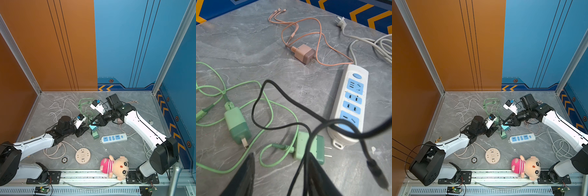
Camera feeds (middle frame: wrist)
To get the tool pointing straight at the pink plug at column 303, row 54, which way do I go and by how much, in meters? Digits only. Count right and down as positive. (0.059, -0.035)
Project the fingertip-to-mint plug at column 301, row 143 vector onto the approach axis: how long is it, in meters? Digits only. 0.069
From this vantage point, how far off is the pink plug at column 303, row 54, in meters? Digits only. 0.309
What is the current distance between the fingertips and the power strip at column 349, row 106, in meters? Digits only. 0.190
